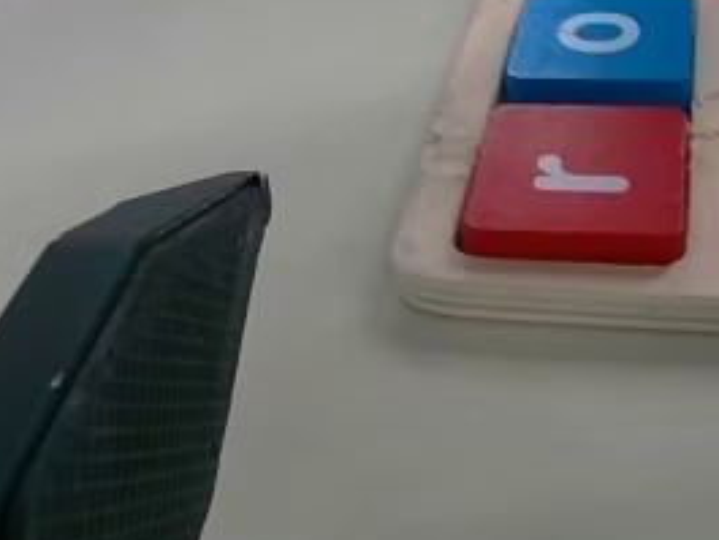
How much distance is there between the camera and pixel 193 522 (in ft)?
0.29

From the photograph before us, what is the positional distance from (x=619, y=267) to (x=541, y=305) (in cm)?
1.2

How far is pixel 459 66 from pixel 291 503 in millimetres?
83

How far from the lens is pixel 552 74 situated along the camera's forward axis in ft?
0.53

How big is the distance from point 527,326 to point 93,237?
7.4 centimetres

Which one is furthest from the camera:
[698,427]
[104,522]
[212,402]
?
[698,427]

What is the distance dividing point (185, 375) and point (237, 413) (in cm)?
5.6

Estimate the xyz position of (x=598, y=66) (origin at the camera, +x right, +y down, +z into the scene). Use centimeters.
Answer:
(3.7, -3.2, 16.2)

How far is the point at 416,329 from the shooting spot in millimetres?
146

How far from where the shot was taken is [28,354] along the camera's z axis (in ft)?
0.23

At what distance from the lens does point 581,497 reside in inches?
4.82

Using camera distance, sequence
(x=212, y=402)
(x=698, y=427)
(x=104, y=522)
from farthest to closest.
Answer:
(x=698, y=427) > (x=212, y=402) > (x=104, y=522)

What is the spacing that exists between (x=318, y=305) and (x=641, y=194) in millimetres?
47

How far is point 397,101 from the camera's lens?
184 mm

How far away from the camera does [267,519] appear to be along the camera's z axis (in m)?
0.12

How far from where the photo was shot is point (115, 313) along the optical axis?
73 mm

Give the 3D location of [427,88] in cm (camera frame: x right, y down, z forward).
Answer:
(1.2, -3.2, 18.6)

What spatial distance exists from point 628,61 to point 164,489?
4.32 inches

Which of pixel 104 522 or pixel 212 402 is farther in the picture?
pixel 212 402

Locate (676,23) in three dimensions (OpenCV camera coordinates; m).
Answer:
(0.052, -0.041, 0.168)

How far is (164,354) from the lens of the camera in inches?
3.11

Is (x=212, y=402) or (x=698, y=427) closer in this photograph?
(x=212, y=402)
